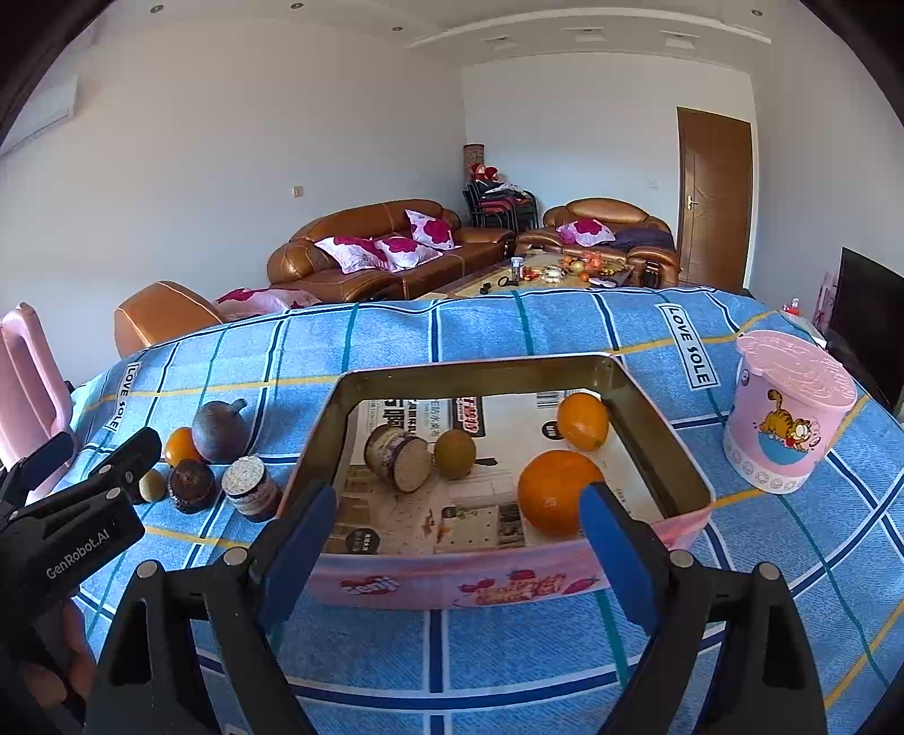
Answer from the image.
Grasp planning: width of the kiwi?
Around 26 mm
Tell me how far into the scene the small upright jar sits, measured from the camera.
Around 174 mm
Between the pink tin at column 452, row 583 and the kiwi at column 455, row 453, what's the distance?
Around 89 mm
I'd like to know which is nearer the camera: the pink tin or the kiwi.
The pink tin
